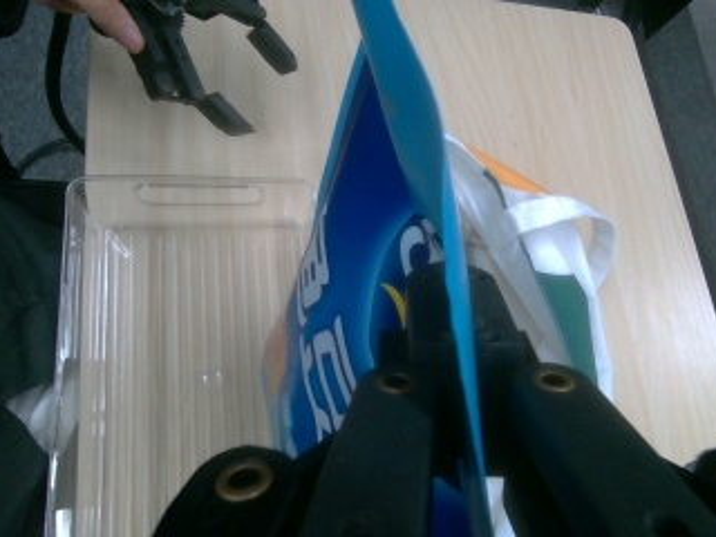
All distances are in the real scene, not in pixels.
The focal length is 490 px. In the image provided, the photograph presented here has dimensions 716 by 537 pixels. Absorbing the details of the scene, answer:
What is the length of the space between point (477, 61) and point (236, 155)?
0.277 metres

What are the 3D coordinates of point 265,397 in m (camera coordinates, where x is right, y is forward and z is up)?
(-0.070, 0.380, -0.099)

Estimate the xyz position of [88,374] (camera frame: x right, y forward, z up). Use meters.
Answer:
(-0.191, 0.363, -0.076)

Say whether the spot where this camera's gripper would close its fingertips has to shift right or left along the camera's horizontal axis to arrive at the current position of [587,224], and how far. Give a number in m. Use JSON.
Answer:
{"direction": "right", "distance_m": 0.217}

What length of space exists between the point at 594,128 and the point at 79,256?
509 mm

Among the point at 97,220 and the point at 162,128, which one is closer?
the point at 97,220

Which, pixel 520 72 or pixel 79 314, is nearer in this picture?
pixel 79 314

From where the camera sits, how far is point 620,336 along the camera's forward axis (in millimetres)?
456

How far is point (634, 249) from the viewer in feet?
1.597

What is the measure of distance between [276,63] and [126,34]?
114 millimetres

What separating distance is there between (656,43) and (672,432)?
1357 mm

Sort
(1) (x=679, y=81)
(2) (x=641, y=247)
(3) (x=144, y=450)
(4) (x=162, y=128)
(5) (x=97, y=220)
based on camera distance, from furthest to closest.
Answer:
(1) (x=679, y=81)
(2) (x=641, y=247)
(4) (x=162, y=128)
(5) (x=97, y=220)
(3) (x=144, y=450)

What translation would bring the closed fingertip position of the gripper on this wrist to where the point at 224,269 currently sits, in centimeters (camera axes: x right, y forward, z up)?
(-12.5, 29.1, 0.6)

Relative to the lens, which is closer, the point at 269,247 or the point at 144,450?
the point at 144,450

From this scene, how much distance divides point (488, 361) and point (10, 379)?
0.457m

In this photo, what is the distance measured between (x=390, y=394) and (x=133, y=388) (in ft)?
1.139

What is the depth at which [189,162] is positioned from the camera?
0.421 metres

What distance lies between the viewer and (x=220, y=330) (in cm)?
38.9

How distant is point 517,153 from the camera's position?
0.491 metres

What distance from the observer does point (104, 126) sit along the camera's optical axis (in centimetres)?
41.5

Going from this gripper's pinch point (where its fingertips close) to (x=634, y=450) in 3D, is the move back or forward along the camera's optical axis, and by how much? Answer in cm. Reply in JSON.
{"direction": "back", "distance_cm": 5.6}

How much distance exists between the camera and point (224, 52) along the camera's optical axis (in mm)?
454

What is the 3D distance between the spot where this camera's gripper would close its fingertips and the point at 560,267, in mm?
306

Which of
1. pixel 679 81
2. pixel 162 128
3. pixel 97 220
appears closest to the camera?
pixel 97 220

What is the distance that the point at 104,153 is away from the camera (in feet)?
1.341

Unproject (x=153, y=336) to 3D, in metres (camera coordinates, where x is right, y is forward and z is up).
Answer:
(-0.153, 0.378, -0.051)

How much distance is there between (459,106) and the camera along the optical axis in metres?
0.492
